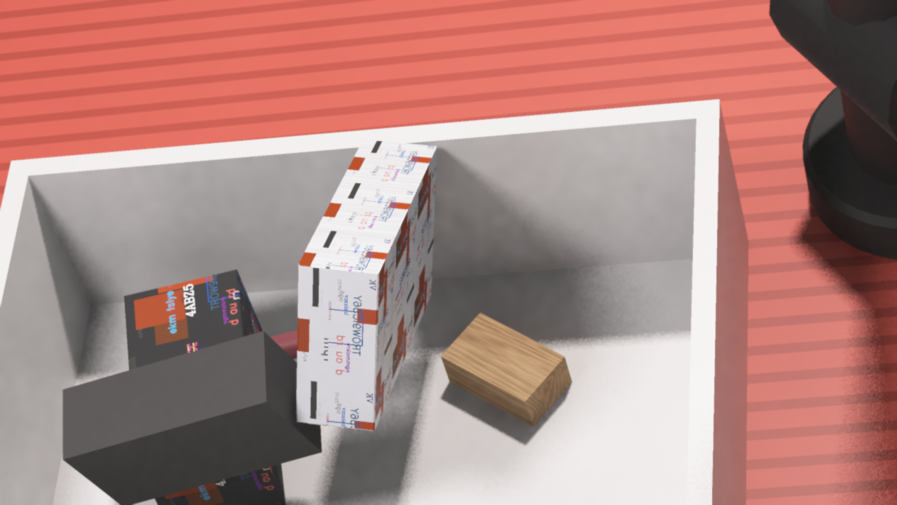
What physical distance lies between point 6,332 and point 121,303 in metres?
0.14

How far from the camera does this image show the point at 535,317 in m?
1.66

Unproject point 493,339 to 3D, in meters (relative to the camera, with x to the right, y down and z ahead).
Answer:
(0.025, 0.048, 1.622)

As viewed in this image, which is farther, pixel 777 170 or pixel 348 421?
pixel 777 170

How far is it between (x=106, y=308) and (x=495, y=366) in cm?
25.7

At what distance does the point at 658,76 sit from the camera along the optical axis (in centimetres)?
175.8

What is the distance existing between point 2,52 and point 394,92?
27.2 centimetres

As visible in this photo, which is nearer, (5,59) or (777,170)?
(777,170)

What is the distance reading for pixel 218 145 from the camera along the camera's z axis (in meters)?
1.63

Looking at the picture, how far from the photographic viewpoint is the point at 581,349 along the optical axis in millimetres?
1635

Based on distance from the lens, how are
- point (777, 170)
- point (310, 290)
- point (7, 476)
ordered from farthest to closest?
1. point (777, 170)
2. point (7, 476)
3. point (310, 290)

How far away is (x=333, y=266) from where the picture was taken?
145.2cm

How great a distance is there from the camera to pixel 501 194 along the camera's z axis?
1.63 metres

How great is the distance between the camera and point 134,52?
6.117ft

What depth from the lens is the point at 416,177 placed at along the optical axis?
1.56 metres

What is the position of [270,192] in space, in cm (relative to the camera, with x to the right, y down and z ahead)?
(-9.9, -3.3, 164.1)

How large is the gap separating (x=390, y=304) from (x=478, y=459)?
5.72 inches
